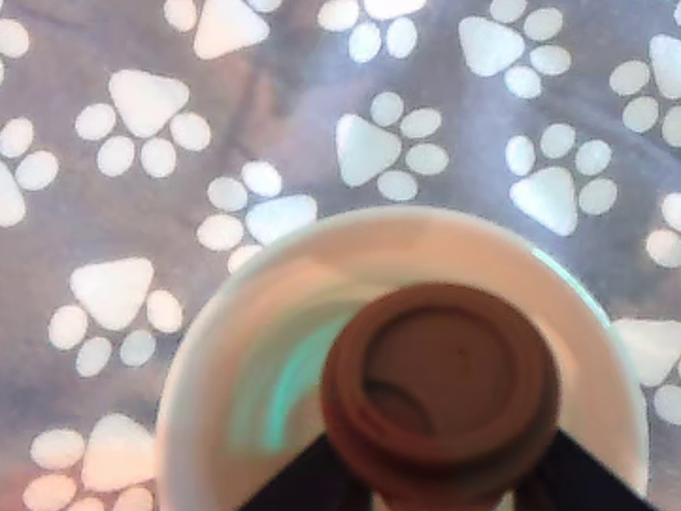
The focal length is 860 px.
Operator: Compute the depth of the brown coffee capsule @ 440,402 in camera coordinates. (Unit: centimeters)
Robot: 9.6
Operator: Compute the depth of the surface at 193,21 in camera coordinates. (Unit: centimeters)
Robot: 24.1
Operator: Compute the depth of the surface at 631,174 in camera coordinates. (Unit: centimeters)
Robot: 23.2
